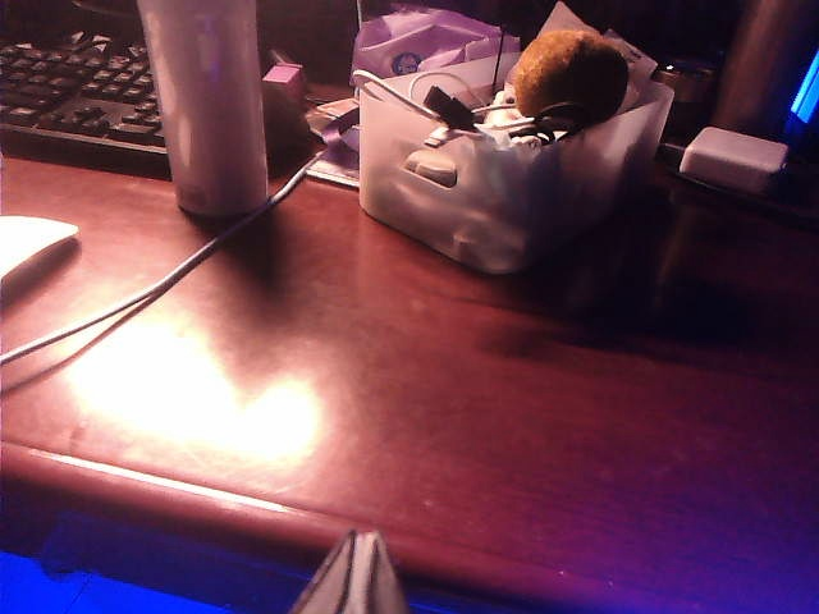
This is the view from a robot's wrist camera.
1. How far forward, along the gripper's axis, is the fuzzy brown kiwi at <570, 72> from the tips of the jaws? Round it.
12 inches.
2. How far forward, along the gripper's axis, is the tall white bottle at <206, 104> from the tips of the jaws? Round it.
12 inches.
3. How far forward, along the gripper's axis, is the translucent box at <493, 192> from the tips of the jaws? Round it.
11 inches.
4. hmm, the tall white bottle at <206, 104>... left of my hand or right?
Left.
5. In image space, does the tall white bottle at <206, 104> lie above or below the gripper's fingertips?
The tall white bottle at <206, 104> appears above the gripper's fingertips in the photo.
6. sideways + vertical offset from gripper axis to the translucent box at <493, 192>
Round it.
2 inches right / 1 inch down.
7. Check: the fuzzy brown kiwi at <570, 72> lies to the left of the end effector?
No.
